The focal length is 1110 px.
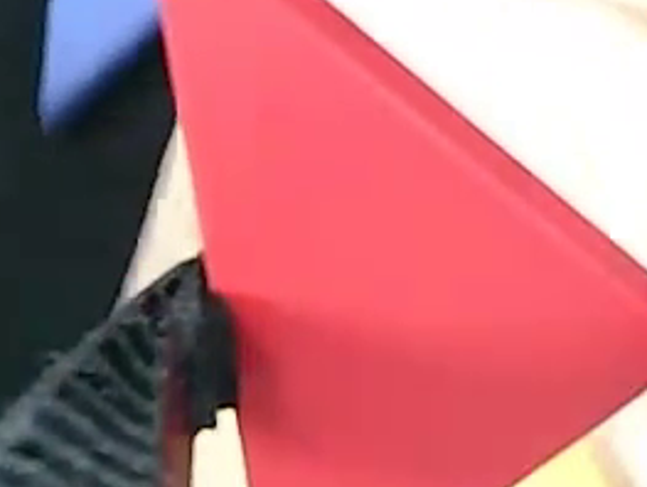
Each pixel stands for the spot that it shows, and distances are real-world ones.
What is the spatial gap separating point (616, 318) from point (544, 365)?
10mm

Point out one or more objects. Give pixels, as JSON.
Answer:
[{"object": "large red triangle", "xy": [389, 281]}]

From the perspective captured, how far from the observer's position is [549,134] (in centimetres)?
19.1

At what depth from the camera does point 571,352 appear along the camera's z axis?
0.388ft

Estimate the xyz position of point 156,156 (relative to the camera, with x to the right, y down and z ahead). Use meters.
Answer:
(-0.031, -0.016, 0.211)

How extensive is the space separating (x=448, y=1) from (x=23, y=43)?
0.082 meters

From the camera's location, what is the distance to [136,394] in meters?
0.109

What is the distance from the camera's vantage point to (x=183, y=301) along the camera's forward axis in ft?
0.413

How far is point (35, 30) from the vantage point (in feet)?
0.705

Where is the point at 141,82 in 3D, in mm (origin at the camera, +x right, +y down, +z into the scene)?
(-34, -30, 211)

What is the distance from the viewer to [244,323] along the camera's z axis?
133 millimetres

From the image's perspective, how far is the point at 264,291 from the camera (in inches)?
5.12

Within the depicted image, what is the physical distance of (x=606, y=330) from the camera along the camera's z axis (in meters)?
0.115
